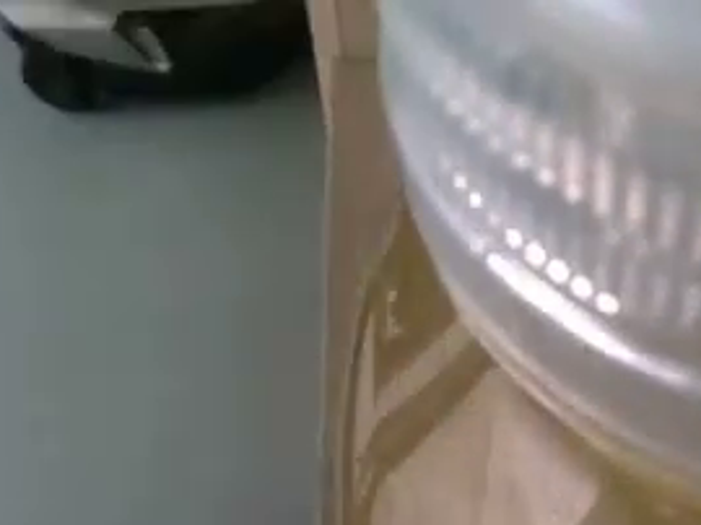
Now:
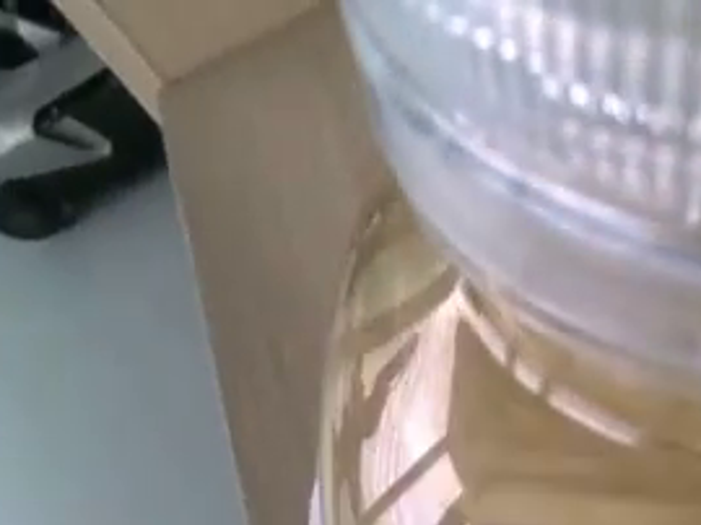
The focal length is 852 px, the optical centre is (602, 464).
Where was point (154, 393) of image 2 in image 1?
[121, 277]
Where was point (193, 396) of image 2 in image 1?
[156, 293]
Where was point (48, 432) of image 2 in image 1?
[5, 271]
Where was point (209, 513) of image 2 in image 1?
[132, 392]
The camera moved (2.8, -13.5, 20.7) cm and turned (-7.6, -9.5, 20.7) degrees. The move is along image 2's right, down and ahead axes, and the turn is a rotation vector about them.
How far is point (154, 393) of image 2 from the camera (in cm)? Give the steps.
Same point in image 1: (121, 277)
Lens distortion: small
Corrected for the turn = (121, 277) rotated by (7.6, 9.5, -20.7) degrees = (230, 328)
Shift in x = 230 - 154 = 76 px
Pixels from centre = 230 - 602 = -372 px
Depth = (focal length * move right - pixels from centre * move ahead) / shift = (852 * 2.8 - (-372) * 20.7) / 76 = (2385.6 - (-7700.4)) / 76 = 10086 / 76 = 132.7 cm
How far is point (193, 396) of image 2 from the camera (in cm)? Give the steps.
Same point in image 1: (156, 293)
Lens distortion: small
Corrected for the turn = (156, 293) rotated by (7.6, 9.5, -20.7) degrees = (264, 330)
Shift in x = 264 - 193 = 71 px
Pixels from centre = 264 - 602 = -338 px
Depth = (focal length * move right - pixels from centre * move ahead) / shift = (852 * 2.8 - (-338) * 20.7) / 71 = (2385.6 - (-6996.6)) / 71 = 9382.2 / 71 = 132.1 cm
